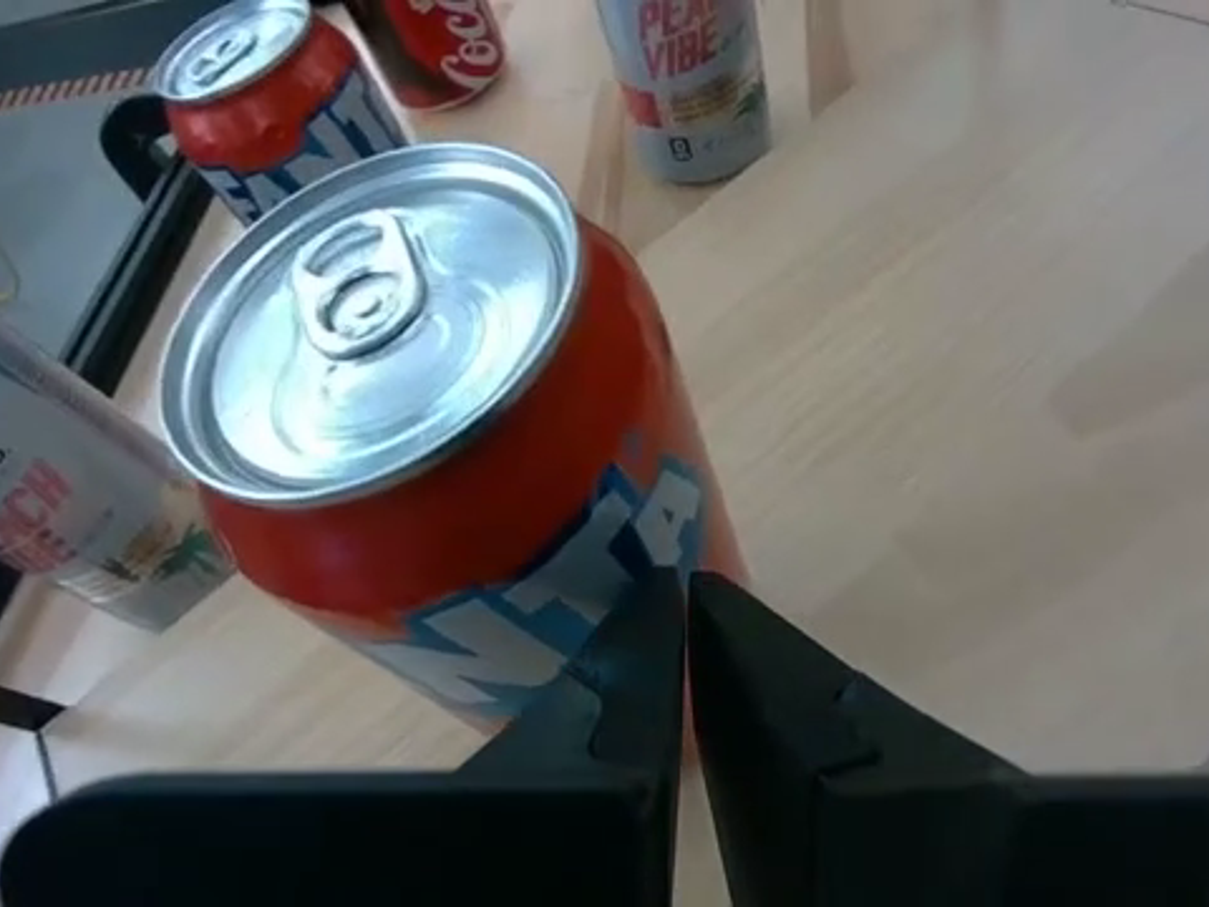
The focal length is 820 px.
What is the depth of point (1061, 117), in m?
0.247
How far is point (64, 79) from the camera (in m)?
2.643
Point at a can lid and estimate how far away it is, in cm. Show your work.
Location: (376, 318)
Opposite edges: (187, 466), (553, 181)
Span in the image = sqrt((553 - 187)^2 + (466 - 181)^2) = 464 px
True span ≈ 5.5 cm
Distance = focal length * true span / span in the image = 820 * 5.5 / 464 = 9.7 cm
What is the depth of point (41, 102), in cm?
259.2
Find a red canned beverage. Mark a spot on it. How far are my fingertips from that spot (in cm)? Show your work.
Where the fingertips would meet: at (684, 603), depth ≈ 11.0 cm
Red canned beverage: at (280, 114), depth ≈ 24.5 cm
Ahead = object depth - fingertip depth = 24.5 - 11.0 = 13.5 cm
Right of the fingertips ≈ -10.9 cm
Down from the fingertips ≈ -12.4 cm
Distance = sqrt(ahead^2 + right^2 + down^2) = sqrt(13.5^2 + (-10.9)^2 + (-12.4)^2) = 21.3 cm
